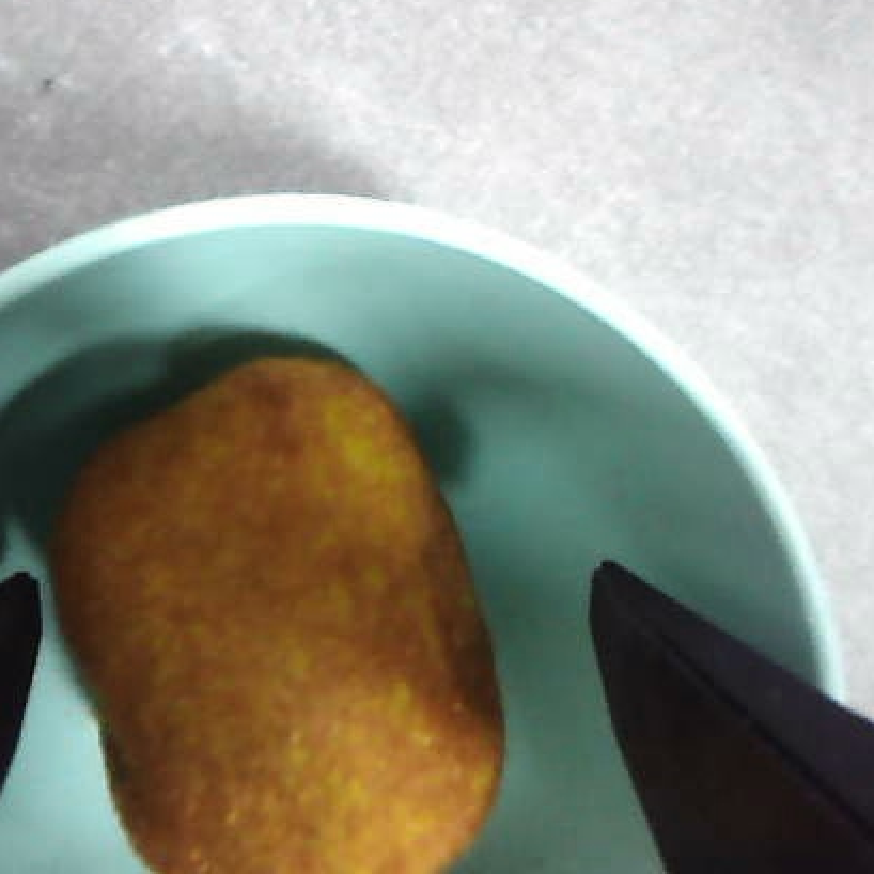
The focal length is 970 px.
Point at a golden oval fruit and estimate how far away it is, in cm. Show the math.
Pixel: (276, 618)
Edge pixels: (84, 692), (469, 578)
Size in pixels = √((469 - 84)² + (692 - 578)²) = 402 px
Real size ≈ 5.0 cm
Depth = focal length · real size / size in pixels = 970 · 5.0 / 402 = 12.1 cm
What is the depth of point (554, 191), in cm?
17.2
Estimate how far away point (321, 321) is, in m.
0.131
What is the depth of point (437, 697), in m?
0.115
